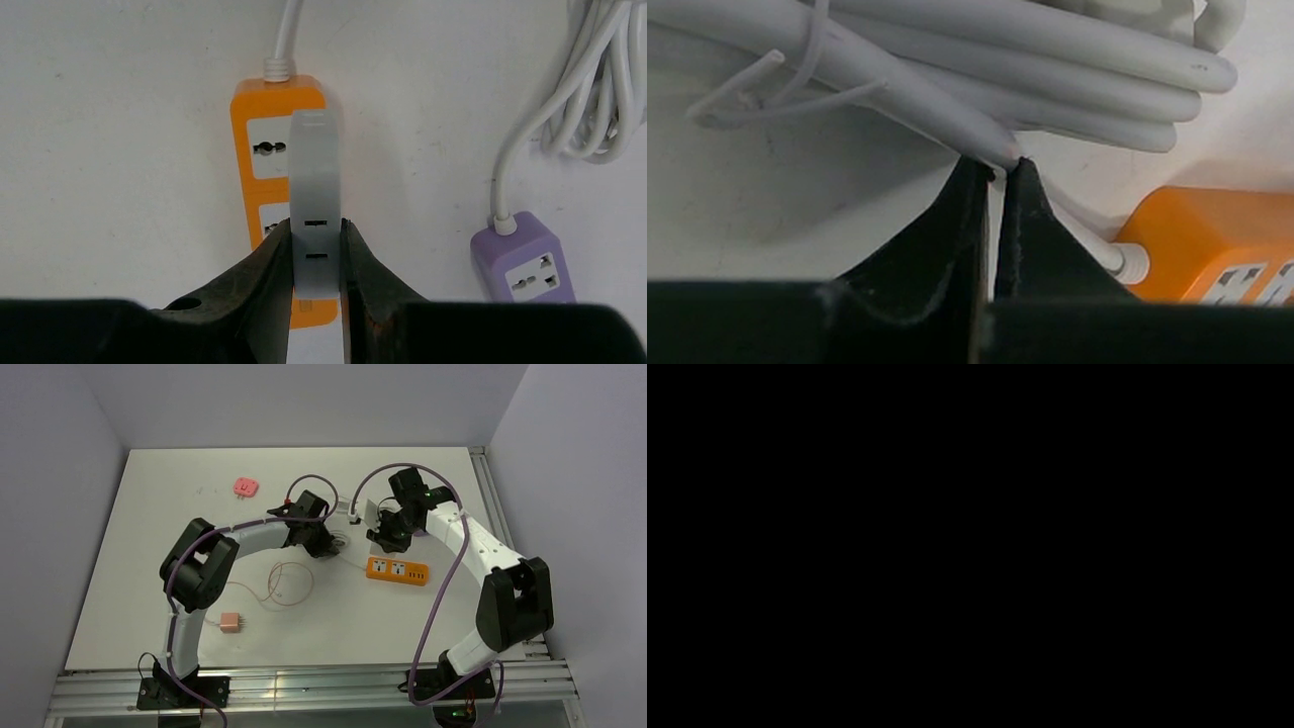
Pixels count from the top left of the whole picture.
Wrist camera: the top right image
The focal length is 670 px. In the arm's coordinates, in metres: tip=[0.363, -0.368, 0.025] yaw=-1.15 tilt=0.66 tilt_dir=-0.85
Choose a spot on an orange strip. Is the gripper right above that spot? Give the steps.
Orange strip: at (1239, 247)
Going straight down, the gripper lands at: (977, 142)
Offset right in the picture ≈ 0.076 m
Offset up in the picture ≈ -0.066 m
Picture right, in the arm's axes = (cos(yaw), sin(yaw)) = (cos(-1.15), sin(-1.15)) = (0.408, -0.913)
Picture up, in the arm's axes = (-sin(yaw), cos(yaw)) = (0.913, 0.408)
Move = offset right × picture right + offset up × picture up = 0.076 × (0.408, -0.913) + (-0.066) × (0.913, 0.408) = (-0.029, -0.096) m
Goal = tip + move = (0.363, -0.368) + (-0.029, -0.096) = (0.334, -0.464) m
Distance to move = √((-0.029)² + (-0.096)²) = 0.100 m
Lined up (within 0.02 m)? 0.100 ≥ 0.02, so no
